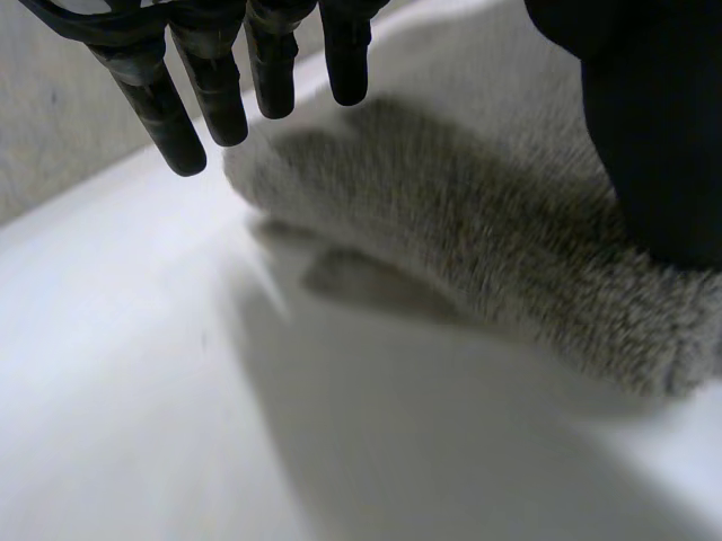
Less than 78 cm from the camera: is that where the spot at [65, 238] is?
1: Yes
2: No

1

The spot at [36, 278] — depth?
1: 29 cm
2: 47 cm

2

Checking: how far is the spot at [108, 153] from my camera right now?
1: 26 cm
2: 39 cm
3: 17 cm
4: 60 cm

4

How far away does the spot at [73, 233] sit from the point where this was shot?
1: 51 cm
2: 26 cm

1

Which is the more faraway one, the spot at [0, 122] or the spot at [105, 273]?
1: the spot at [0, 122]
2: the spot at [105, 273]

1

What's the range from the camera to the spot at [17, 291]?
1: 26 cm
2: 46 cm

2

